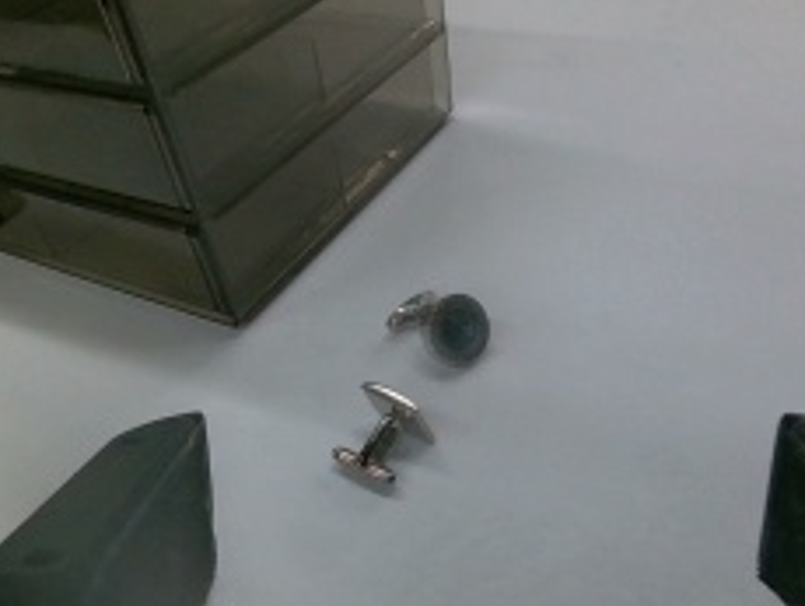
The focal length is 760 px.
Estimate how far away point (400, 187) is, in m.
0.259
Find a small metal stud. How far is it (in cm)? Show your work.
Position in the image: (453, 320)
Opposite edges: (430, 345), (458, 297)
Apparent span = √((458 − 430)² + (345 − 297)²) = 56 px
Actual span ≈ 1.4 cm
Depth = focal length × actual span ÷ apparent span = 760 × 1.4 ÷ 56 = 19.0 cm
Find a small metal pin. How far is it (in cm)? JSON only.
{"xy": [400, 418], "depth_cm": 17.9}
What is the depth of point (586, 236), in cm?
22.8
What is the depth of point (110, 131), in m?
0.188
